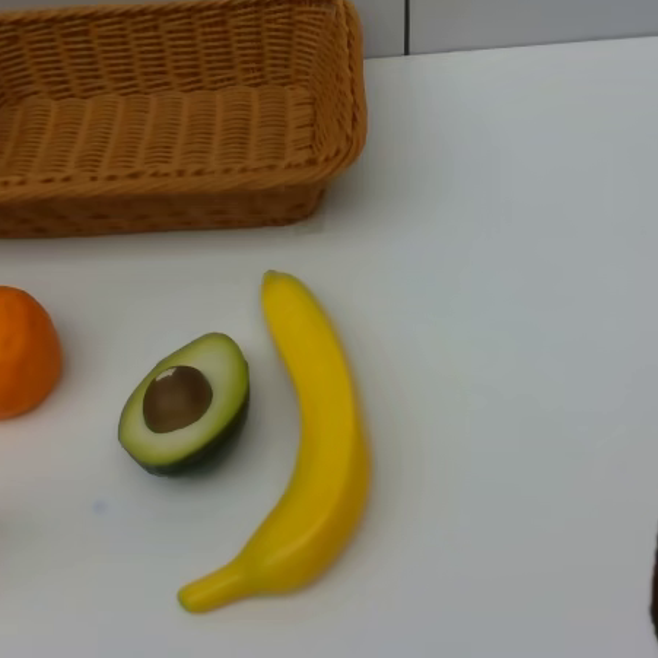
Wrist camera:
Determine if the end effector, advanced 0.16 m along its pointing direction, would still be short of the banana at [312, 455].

yes

